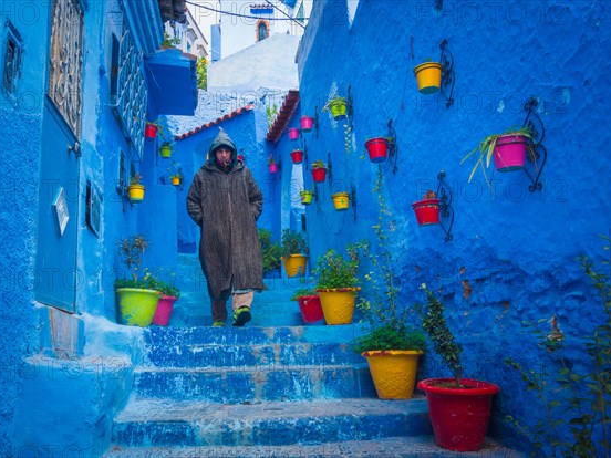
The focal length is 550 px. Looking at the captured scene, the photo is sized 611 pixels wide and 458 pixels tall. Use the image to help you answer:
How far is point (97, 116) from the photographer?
182 inches

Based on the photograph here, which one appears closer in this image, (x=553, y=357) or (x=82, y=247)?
(x=553, y=357)

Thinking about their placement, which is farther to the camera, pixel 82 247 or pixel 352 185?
pixel 352 185

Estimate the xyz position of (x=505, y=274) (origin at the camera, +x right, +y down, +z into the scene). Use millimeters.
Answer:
(1130, 260, 3135)

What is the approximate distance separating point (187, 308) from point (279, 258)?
10.7ft

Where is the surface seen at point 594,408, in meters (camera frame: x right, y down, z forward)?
(1.14, 0.71, 2.18)

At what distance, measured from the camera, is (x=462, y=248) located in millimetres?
3657

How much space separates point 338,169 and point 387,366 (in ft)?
11.4

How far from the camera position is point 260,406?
3686mm

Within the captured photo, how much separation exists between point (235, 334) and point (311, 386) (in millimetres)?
982

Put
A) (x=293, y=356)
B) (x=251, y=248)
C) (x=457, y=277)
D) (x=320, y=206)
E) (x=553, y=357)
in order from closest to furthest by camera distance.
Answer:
(x=553, y=357) < (x=457, y=277) < (x=293, y=356) < (x=251, y=248) < (x=320, y=206)

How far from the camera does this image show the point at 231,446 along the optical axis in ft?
10.4

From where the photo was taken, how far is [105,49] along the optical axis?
4969 millimetres

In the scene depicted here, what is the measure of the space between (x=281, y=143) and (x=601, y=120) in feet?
33.4

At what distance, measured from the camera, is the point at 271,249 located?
1009cm

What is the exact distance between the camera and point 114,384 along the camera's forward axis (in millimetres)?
3138

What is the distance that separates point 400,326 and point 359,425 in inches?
40.8

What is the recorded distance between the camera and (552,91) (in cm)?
275

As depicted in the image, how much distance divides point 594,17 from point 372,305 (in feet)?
10.7

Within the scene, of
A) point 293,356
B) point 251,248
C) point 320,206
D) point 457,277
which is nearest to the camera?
point 457,277

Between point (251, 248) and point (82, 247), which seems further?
point (251, 248)

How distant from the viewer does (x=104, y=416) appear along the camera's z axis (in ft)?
9.65

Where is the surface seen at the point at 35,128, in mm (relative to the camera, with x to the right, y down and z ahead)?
(-1393, -518, 2856)
